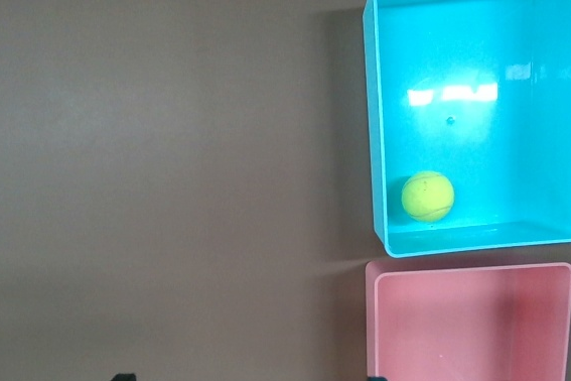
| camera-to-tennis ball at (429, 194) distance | 49.0 cm. |
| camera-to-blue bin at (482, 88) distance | 51.2 cm. |
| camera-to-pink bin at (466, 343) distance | 58.1 cm. |
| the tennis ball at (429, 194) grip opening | 6.3 cm. |
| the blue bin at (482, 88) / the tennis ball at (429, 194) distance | 16.6 cm. |
